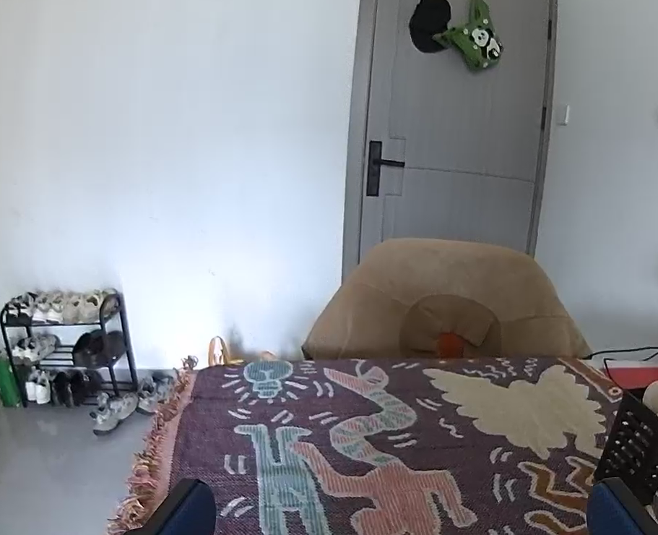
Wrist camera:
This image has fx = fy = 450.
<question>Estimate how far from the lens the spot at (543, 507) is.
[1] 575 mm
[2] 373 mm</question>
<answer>2</answer>
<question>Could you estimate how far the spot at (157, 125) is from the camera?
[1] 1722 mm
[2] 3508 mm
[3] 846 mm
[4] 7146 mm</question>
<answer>1</answer>
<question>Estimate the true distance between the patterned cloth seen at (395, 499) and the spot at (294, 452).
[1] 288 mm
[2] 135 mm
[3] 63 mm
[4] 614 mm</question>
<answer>2</answer>
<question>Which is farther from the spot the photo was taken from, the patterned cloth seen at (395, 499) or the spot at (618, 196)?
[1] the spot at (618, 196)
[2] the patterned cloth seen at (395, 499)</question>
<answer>1</answer>
